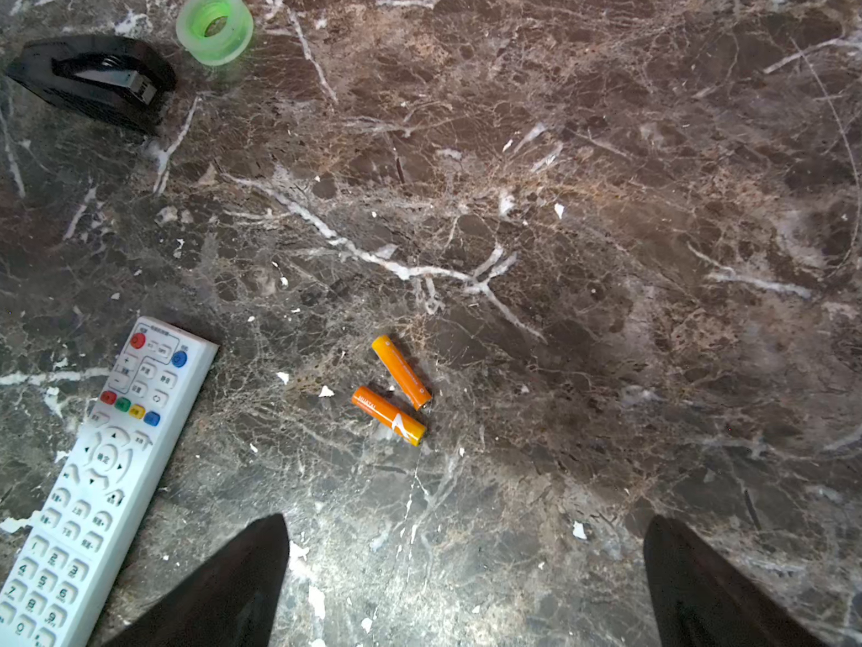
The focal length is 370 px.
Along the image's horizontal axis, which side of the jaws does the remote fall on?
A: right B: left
B: left
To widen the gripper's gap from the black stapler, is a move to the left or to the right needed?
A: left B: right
B: right
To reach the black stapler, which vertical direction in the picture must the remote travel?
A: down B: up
B: up
